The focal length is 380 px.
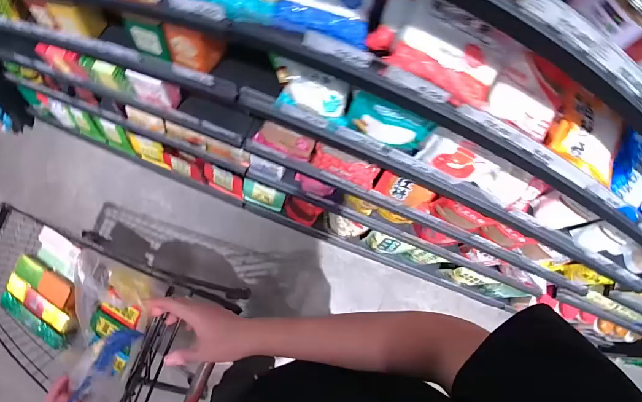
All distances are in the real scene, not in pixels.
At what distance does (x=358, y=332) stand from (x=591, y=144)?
44.3 cm

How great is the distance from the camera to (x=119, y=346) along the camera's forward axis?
1.273 feet

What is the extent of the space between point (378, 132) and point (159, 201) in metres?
1.087

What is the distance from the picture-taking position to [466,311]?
1670 mm

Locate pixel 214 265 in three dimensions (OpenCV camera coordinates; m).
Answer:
(-0.433, 0.260, 1.480)

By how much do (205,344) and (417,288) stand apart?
1223 millimetres

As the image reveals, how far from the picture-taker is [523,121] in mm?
494

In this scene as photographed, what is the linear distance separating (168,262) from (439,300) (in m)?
1.174

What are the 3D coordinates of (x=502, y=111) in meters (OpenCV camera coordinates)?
(0.264, -0.131, 0.493)

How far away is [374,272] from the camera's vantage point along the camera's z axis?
151.2cm

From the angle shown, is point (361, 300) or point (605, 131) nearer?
point (605, 131)

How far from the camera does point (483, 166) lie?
70.7cm

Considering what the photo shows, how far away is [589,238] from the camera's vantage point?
728mm

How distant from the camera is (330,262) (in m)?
1.548

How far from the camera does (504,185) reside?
2.303ft

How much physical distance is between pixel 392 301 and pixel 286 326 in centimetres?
114.1

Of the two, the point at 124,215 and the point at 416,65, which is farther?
the point at 124,215

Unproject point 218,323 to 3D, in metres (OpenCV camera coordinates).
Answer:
(-0.134, 0.159, 0.460)

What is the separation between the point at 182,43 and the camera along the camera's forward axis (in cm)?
62.3

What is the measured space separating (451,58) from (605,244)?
2.216 feet
